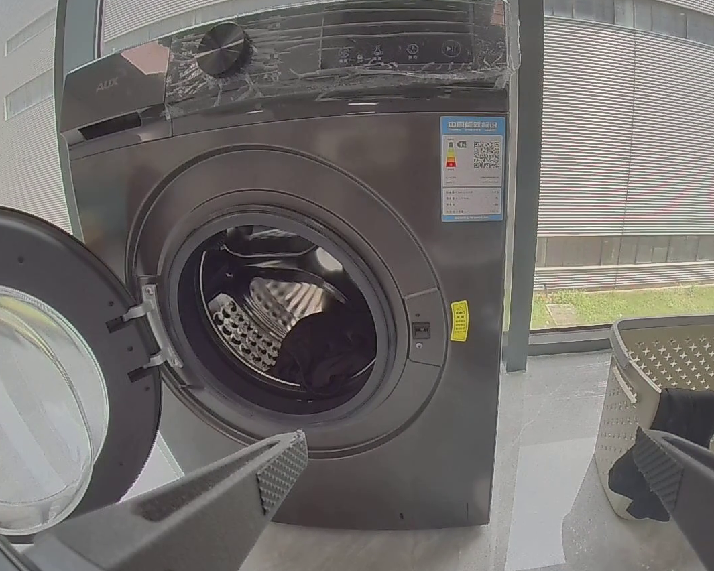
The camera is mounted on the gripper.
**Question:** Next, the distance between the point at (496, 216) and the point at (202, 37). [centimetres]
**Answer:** Roughly 38.8 centimetres.

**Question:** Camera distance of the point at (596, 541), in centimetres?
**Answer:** Roughly 47.2 centimetres.

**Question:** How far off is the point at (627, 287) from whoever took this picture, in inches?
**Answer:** Roughly 37.3 inches.

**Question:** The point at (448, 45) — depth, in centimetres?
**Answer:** Roughly 28.4 centimetres.

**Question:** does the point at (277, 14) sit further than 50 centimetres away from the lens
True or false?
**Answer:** False.

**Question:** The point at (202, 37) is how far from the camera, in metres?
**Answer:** Roughly 0.339 metres.

